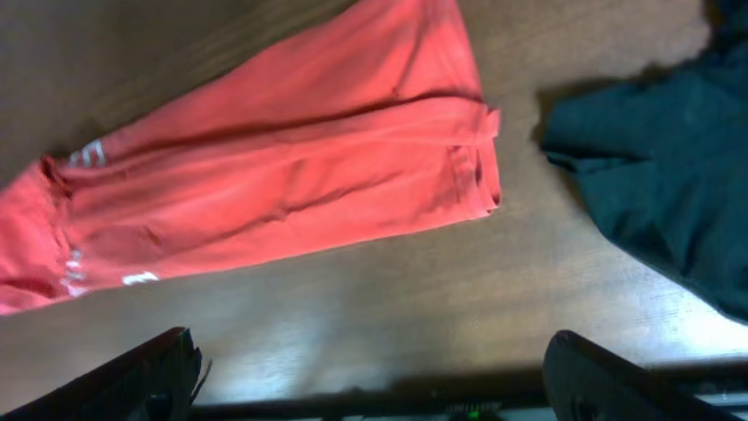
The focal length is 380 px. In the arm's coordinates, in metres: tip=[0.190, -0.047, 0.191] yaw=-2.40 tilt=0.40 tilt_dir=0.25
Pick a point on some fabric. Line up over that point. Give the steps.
Fabric: at (323, 152)
Spot straight below the gripper: (467, 197)
Gap right in the image ≈ -0.112 m
Gap up in the image ≈ 0.028 m
Image right, in the arm's axes = (cos(yaw), sin(yaw)) = (cos(-2.40), sin(-2.40)) = (-0.737, -0.675)
Image up, in the arm's axes = (-sin(yaw), cos(yaw)) = (0.675, -0.737)
Move = gap right × image right + gap up × image up = -0.112 × (-0.737, -0.675) + 0.028 × (0.675, -0.737) = (0.101, 0.055) m
Target = tip + move = (0.190, -0.047) + (0.101, 0.055) = (0.291, 0.008) m
Distance to move = √(0.101² + 0.055²) = 0.115 m
Already lined up (within 0.02 m)? 0.115 ≥ 0.02, so no
